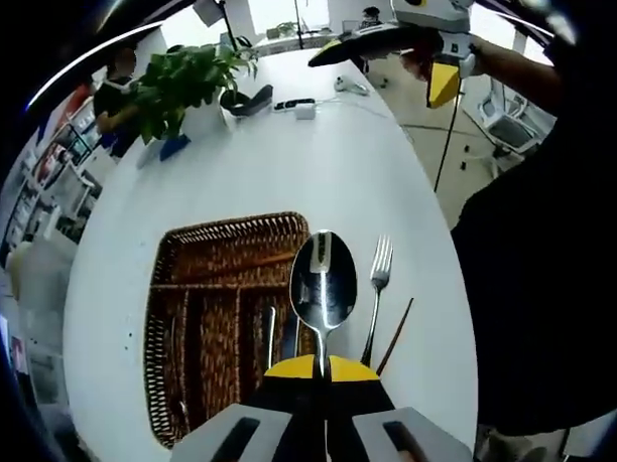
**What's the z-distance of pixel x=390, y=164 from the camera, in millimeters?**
381 millimeters

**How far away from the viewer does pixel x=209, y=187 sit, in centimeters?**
41.9 centimeters

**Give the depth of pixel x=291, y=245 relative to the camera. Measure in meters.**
0.307 meters

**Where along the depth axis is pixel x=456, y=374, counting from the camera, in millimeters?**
183 millimeters

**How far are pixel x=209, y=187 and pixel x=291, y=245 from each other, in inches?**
9.8 inches

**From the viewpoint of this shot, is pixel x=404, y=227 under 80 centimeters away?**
yes

